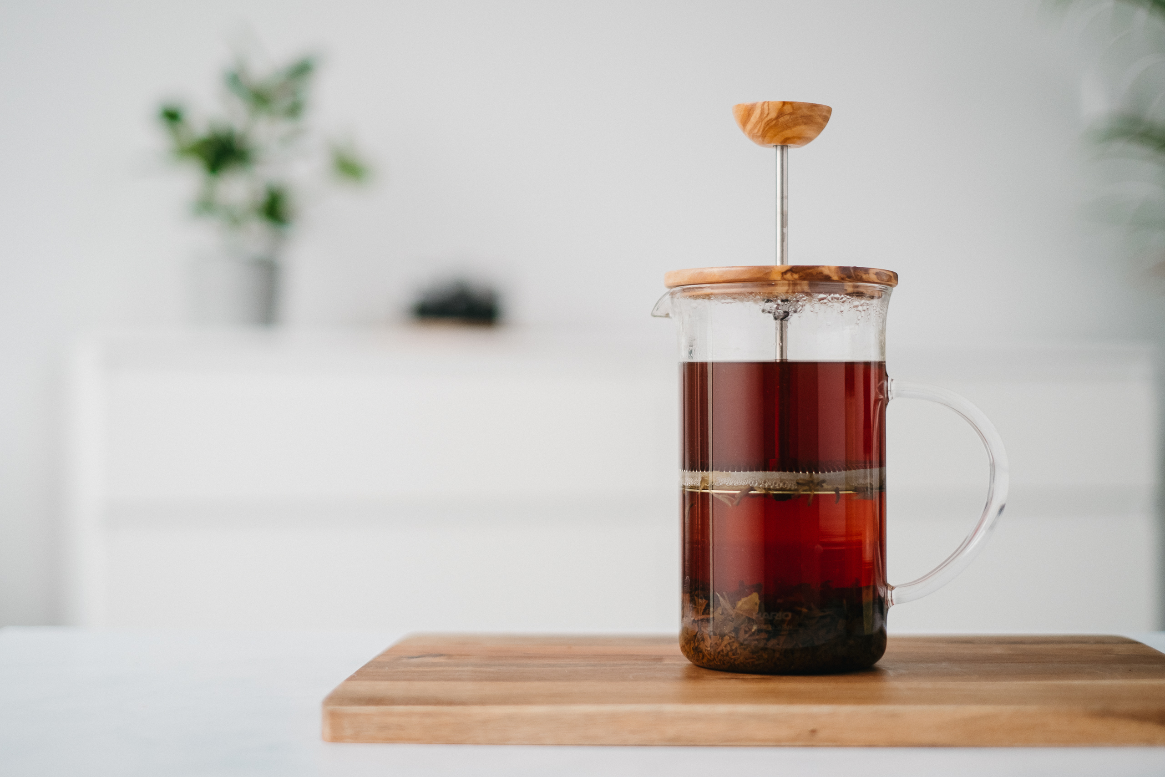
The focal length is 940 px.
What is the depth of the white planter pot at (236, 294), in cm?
219.9
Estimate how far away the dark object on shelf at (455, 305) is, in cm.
227.1
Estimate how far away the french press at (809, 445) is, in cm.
59.5
